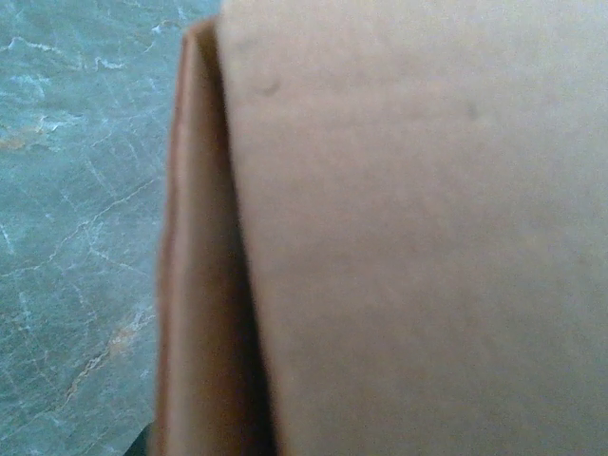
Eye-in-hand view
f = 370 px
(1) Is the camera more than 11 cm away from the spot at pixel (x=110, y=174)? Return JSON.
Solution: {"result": true}
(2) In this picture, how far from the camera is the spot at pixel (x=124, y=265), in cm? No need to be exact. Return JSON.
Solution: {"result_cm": 18}
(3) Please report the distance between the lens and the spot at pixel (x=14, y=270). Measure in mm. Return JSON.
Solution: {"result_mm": 151}
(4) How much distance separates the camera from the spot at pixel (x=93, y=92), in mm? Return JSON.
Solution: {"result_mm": 187}
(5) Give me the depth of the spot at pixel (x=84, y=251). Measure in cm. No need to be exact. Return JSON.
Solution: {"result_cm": 17}
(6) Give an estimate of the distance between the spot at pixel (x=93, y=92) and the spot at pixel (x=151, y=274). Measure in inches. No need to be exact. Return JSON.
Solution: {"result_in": 4}
